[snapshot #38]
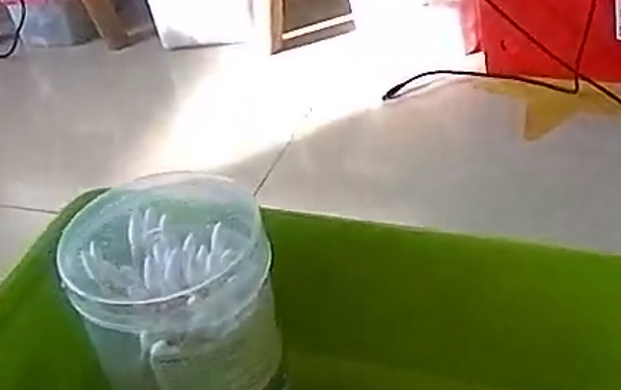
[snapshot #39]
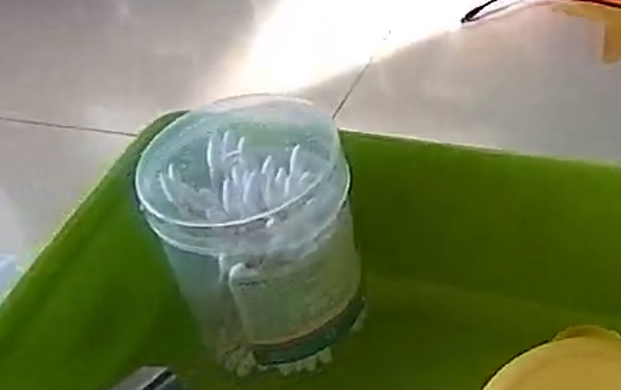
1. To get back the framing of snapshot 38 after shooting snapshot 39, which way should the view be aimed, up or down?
Up
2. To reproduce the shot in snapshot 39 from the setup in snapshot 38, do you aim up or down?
Down
